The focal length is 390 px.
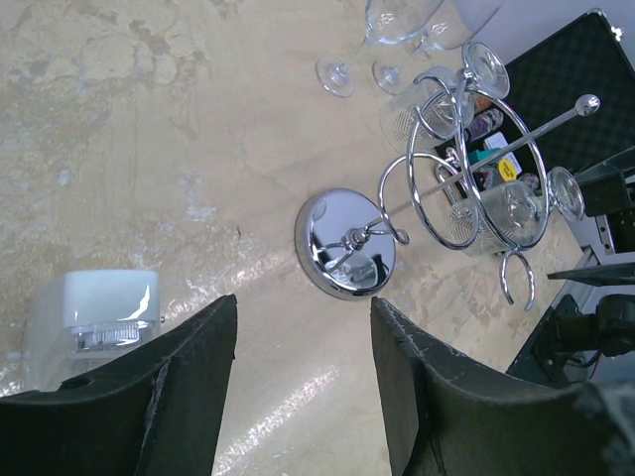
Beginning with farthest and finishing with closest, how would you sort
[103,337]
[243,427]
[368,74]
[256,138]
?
[368,74], [256,138], [243,427], [103,337]

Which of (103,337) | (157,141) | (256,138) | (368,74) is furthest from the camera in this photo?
(368,74)

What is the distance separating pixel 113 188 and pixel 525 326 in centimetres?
66.2

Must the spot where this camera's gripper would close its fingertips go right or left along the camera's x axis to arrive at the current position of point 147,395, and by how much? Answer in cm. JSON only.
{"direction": "left", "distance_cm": 2.4}

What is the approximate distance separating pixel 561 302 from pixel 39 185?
0.836 metres

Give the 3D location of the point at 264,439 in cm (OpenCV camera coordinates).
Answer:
(-5.9, 19.6, 37.9)

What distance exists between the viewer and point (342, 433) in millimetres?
427

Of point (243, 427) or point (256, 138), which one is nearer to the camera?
point (243, 427)

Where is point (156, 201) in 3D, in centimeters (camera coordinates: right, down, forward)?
(-17.0, -4.0, 39.0)

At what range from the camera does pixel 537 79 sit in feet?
2.410

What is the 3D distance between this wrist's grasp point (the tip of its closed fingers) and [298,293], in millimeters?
303

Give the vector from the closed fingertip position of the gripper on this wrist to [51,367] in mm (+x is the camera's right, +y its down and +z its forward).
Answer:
(-119, 34, 30)

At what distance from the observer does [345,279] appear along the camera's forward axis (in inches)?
18.41

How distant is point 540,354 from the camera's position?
657 millimetres

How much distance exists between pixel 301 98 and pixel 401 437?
0.511 metres

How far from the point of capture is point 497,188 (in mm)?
394

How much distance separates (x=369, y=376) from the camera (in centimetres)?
46.8

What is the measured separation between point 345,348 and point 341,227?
0.147 meters

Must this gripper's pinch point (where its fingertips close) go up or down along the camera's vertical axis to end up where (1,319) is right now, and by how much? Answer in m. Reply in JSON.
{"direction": "down", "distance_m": 0.037}

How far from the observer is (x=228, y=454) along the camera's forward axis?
1.174ft

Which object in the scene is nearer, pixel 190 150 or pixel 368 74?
pixel 190 150

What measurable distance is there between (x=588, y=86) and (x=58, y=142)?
32.81 inches

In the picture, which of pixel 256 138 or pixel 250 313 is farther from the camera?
pixel 256 138

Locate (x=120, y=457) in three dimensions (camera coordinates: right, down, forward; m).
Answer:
(-0.033, 0.035, 0.062)

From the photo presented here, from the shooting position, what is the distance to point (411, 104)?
14.77 inches

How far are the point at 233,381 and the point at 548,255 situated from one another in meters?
0.691

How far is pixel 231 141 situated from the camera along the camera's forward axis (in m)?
0.458
